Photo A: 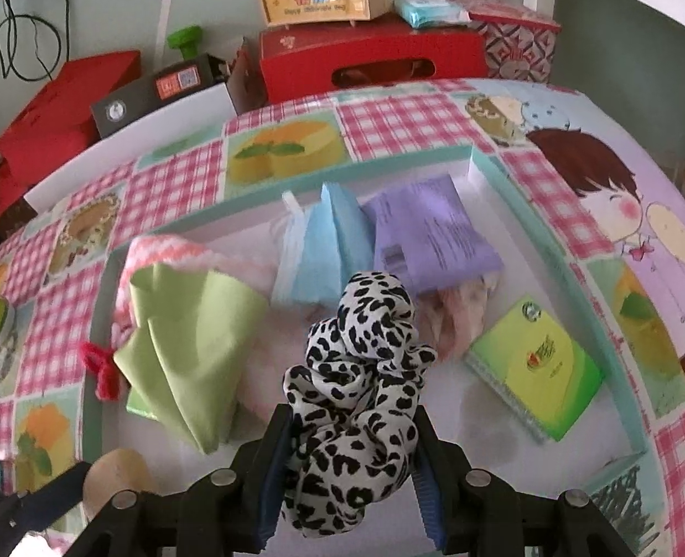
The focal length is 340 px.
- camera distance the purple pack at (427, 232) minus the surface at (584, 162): -7.8 centimetres.
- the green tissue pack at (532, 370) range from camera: 13.1 centimetres.
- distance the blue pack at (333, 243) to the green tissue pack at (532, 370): 11.3 centimetres.
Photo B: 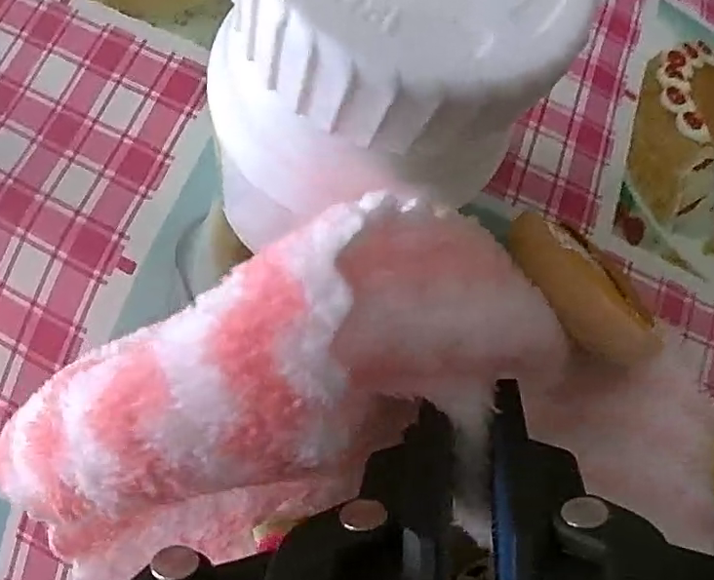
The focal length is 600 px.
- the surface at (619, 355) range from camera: 13.1 centimetres.
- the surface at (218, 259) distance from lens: 15.0 centimetres.
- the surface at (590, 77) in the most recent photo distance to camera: 18.3 centimetres.
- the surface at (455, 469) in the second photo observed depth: 10.2 centimetres.
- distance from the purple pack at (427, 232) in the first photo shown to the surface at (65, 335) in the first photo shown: 29.5 centimetres.
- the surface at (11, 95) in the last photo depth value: 14.6 centimetres.
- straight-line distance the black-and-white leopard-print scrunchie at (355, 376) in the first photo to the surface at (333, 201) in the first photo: 11.4 centimetres.
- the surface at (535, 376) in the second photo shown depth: 12.3 centimetres.
